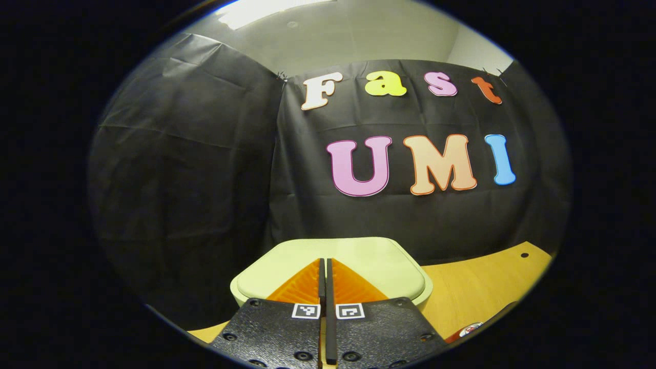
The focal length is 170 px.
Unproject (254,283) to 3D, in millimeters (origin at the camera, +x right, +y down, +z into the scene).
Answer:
(-68, 103, 113)

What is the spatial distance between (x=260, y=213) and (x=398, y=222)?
2.203 feet

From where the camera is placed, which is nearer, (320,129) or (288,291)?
(288,291)

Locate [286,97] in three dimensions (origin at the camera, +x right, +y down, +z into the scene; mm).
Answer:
(-275, -660, 898)

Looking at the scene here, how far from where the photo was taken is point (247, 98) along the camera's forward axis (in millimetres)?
630

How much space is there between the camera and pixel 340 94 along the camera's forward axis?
0.769 meters

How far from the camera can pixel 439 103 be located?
574 mm

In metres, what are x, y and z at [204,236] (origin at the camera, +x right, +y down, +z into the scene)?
(-0.459, 0.211, 0.446)

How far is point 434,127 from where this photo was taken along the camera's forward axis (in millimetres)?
598

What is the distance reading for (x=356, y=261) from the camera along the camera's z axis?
0.164 meters

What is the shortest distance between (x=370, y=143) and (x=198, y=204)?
76.9cm

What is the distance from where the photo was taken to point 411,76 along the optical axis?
0.620 metres

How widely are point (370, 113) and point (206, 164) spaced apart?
0.774 metres

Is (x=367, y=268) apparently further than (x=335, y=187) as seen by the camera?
No

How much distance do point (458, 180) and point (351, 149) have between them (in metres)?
0.533

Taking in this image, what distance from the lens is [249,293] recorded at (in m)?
0.096

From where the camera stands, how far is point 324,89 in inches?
31.61

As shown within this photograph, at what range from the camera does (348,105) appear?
0.753 meters

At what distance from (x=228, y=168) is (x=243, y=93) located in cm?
44.2

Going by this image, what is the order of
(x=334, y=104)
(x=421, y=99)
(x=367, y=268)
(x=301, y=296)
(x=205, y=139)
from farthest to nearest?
(x=334, y=104), (x=421, y=99), (x=205, y=139), (x=367, y=268), (x=301, y=296)

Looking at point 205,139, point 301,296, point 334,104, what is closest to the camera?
point 301,296

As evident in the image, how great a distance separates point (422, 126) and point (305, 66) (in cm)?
94.3

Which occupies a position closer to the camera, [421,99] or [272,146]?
[421,99]
